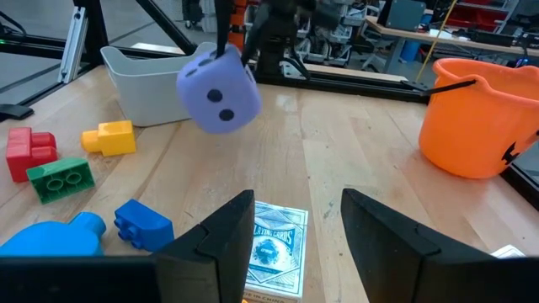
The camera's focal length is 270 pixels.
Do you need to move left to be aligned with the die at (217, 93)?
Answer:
yes
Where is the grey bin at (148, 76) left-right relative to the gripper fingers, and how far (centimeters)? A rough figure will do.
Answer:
17 left
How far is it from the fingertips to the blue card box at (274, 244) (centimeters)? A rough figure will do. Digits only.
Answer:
14
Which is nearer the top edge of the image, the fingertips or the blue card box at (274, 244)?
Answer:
the fingertips
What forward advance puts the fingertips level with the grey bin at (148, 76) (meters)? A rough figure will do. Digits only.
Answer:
0.27
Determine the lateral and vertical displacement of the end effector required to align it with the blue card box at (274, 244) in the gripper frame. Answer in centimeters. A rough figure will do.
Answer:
1 left, 10 down
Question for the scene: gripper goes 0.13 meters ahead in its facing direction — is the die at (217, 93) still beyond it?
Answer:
yes
